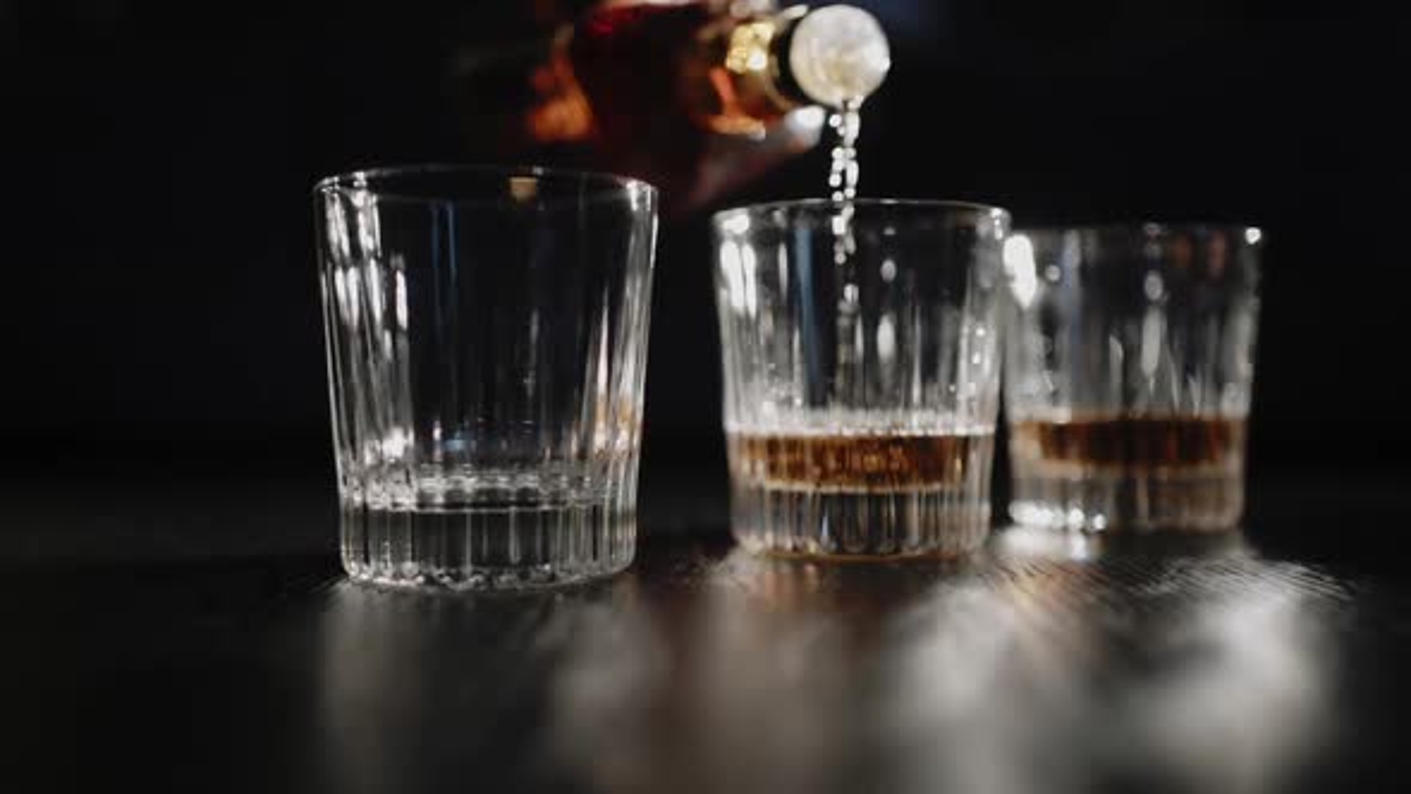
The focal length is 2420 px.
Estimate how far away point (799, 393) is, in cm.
62.8
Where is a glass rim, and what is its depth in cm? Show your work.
Position in the image: (472, 170)
Edge pixels: (314, 182), (654, 185)
Size in the image = √((654 - 314)² + (185 - 182)²) = 340 px
Real size ≈ 8.0 cm
Depth = focal length · real size / size in the image = 2420 · 8.0 / 340 = 56.9 cm
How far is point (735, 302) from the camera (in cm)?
64.3
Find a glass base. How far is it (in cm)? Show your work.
Position in the image: (486, 546)
Edge pixels: (343, 548), (634, 544)
Size in the image = √((634 - 343)² + (548 - 544)²) = 291 px
Real size ≈ 6.8 cm
Depth = focal length · real size / size in the image = 2420 · 6.8 / 291 = 56.5 cm
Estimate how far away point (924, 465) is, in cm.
61.9
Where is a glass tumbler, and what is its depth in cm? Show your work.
Position in the image: (486, 369)
Edge pixels: (481, 168), (486, 584)
Size in the image = √((486 - 481)² + (584 - 168)²) = 416 px
Real size ≈ 9.7 cm
Depth = focal length · real size / size in the image = 2420 · 9.7 / 416 = 56.4 cm
